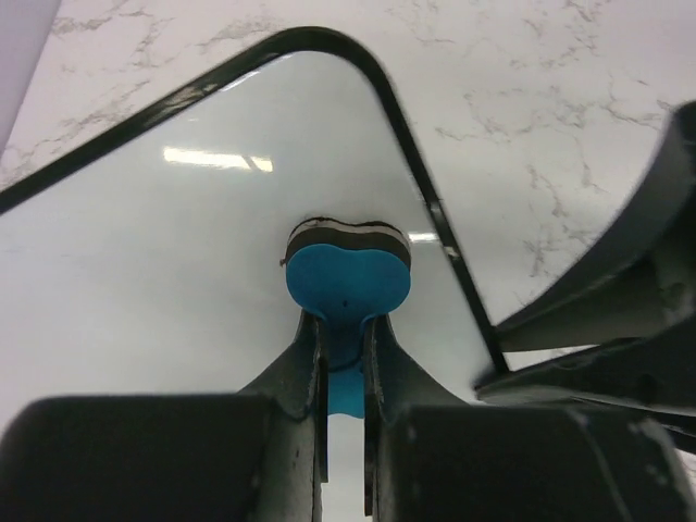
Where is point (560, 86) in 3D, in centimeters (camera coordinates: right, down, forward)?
(14.4, -12.3, 29.4)

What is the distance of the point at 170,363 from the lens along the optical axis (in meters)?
0.151

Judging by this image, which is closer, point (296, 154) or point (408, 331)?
point (296, 154)

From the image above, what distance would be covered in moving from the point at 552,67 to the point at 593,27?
0.038 metres

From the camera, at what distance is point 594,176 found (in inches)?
11.16

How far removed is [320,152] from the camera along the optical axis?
0.397ft

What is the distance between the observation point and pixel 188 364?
0.153m

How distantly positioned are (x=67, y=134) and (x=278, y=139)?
379 mm

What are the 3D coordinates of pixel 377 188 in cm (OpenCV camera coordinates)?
(0.7, -2.2, 12.8)

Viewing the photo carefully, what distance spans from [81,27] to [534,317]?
478 mm

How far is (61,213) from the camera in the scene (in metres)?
0.120

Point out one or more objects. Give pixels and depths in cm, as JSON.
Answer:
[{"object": "blue eraser", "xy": [348, 277], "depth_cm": 12.1}]

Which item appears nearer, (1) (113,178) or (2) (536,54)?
(1) (113,178)

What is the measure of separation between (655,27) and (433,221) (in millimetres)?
273

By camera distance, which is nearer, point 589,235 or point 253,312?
point 253,312

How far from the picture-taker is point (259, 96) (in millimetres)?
110

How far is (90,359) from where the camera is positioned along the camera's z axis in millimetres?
145

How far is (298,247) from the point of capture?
0.120 m
